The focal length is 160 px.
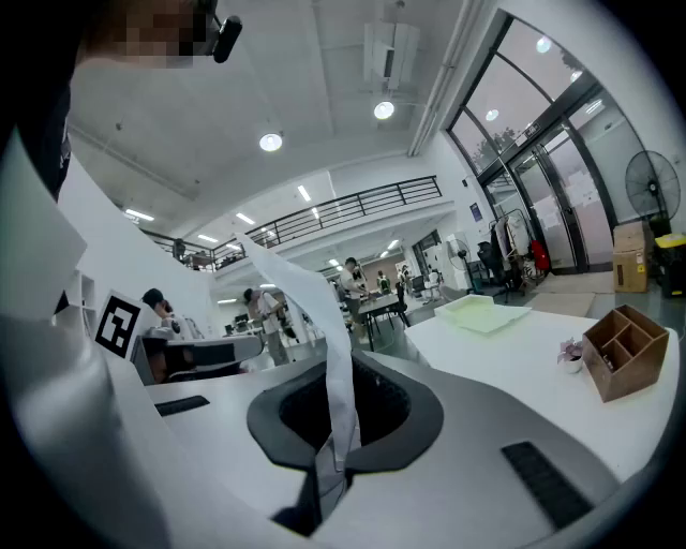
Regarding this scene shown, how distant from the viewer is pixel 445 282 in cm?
496.7

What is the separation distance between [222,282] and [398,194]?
611.3 centimetres

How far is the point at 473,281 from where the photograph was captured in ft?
11.036

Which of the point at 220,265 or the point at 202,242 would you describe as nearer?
the point at 220,265

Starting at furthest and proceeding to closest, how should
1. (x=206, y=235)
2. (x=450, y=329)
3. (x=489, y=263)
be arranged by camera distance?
(x=206, y=235) > (x=489, y=263) > (x=450, y=329)

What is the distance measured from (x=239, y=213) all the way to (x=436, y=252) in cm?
799.7

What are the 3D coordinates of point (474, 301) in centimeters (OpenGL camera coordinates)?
(87.4, -20.8, -96.5)

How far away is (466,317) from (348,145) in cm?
558.5

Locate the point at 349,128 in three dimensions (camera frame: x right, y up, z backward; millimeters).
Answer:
(0, 4520, -4072)

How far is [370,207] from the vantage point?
14.559 feet

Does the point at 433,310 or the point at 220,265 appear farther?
the point at 220,265

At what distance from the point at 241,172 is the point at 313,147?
2516mm

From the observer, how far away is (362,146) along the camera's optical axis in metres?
4.355

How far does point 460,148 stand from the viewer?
3.181 m

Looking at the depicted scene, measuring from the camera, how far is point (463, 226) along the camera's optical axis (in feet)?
13.081

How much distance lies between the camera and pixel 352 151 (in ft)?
14.325

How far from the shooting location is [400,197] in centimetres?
441.7

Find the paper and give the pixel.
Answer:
[316,321]
